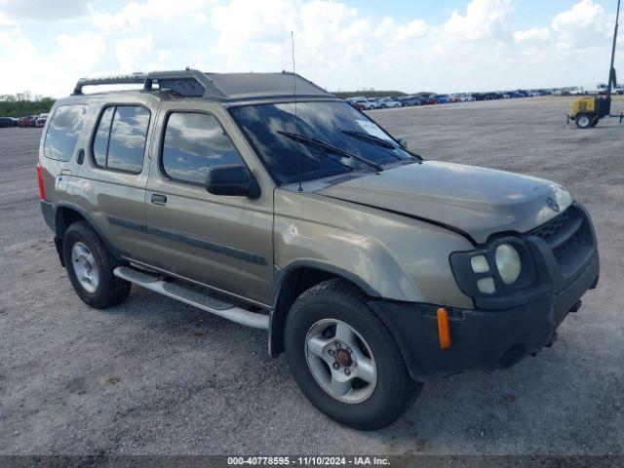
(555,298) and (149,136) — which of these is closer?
(555,298)

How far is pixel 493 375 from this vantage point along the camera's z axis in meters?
3.62

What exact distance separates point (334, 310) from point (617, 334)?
98.2 inches

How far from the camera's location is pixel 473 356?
8.77 ft

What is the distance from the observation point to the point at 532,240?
9.21ft

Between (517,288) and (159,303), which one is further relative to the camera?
(159,303)

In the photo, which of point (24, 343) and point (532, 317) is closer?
point (532, 317)

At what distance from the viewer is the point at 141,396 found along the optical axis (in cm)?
359

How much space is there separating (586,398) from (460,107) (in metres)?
52.3

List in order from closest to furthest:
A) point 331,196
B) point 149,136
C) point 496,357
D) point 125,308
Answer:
point 496,357
point 331,196
point 149,136
point 125,308

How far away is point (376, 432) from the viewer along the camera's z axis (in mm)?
3107

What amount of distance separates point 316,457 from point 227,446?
20.5 inches

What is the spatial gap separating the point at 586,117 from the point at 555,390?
886 inches

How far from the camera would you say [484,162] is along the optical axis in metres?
13.5

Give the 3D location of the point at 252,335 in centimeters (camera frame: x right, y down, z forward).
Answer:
(-50, 84, 442)

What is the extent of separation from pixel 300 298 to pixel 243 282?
63 cm

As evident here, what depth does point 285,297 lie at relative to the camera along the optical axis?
3.33m

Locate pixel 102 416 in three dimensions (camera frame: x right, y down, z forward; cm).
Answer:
(-132, 115, 338)

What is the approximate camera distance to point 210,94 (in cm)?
392

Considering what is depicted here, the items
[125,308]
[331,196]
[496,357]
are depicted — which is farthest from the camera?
[125,308]

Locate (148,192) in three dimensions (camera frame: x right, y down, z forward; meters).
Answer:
(-1.26, -0.32, 4.13)

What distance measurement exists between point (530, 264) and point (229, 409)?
201 cm

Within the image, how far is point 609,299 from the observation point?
15.5 feet
